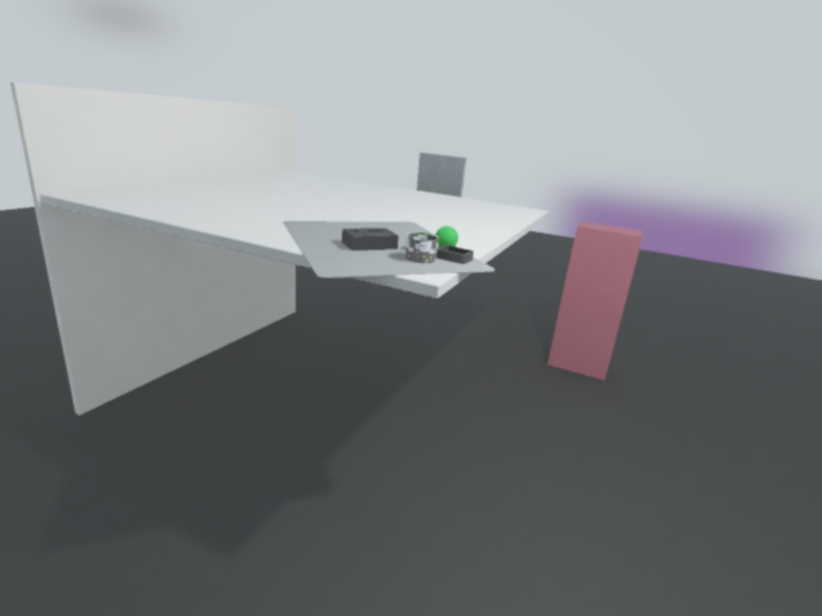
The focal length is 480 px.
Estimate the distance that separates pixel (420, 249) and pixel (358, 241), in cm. ~16 centimeters.
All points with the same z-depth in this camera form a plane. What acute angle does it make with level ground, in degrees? ~69 deg.
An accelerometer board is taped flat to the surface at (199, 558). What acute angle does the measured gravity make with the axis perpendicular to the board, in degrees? ~0 deg.
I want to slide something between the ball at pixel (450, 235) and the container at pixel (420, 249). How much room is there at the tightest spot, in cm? ~6 centimeters.
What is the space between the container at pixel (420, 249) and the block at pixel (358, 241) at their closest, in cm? ~6 centimeters.
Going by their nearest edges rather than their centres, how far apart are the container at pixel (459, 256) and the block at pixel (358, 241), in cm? ~10 centimeters.
